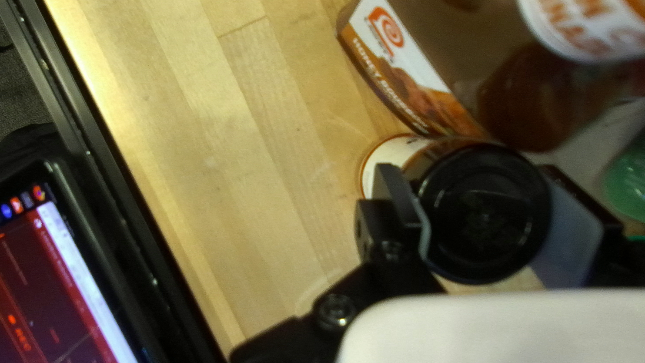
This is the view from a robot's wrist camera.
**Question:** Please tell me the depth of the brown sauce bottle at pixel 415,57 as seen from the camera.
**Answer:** It's about 15.8 cm away.

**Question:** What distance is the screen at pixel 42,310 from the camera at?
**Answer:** Somewhere near 25.7 cm.

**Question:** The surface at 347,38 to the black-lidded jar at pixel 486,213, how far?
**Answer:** The distance is about 11.2 cm.

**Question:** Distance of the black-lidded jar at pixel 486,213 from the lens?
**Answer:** That's 14.2 cm.

